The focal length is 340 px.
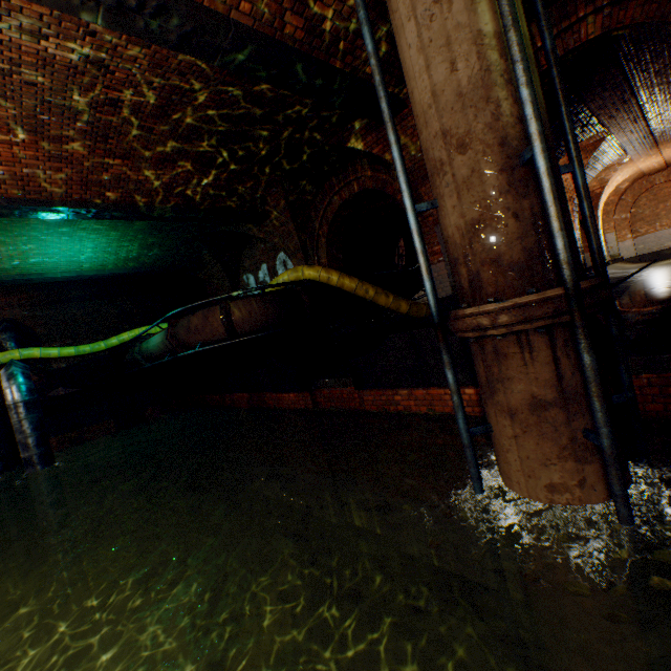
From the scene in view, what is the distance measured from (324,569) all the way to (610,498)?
708 centimetres

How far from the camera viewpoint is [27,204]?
6.35 m

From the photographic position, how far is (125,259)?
36.9 ft

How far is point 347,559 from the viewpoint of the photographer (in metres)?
7.73

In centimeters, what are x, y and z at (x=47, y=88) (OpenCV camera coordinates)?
(-391, -336, 456)

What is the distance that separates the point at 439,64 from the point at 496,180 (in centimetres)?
106

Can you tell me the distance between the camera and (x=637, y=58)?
705 centimetres

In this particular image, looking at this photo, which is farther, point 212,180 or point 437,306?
point 212,180

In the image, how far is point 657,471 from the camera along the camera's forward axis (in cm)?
393

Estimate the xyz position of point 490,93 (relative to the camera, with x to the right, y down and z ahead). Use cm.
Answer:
(118, -185, 257)

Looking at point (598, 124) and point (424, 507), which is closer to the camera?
point (424, 507)

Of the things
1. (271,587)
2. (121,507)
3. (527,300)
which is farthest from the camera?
(121,507)

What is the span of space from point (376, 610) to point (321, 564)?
6.41ft

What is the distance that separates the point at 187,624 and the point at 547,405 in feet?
31.7

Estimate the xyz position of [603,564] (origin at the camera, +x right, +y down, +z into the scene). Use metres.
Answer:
(2.12, 1.82, 2.66)

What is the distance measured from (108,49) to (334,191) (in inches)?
232

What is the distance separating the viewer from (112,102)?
5.05 meters

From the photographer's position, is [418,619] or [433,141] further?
[418,619]

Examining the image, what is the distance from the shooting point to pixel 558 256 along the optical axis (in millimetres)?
2324

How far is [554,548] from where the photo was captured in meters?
2.80

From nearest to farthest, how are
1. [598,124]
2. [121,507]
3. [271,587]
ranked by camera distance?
[271,587] < [598,124] < [121,507]

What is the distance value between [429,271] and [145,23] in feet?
13.1

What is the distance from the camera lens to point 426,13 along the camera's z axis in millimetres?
2688
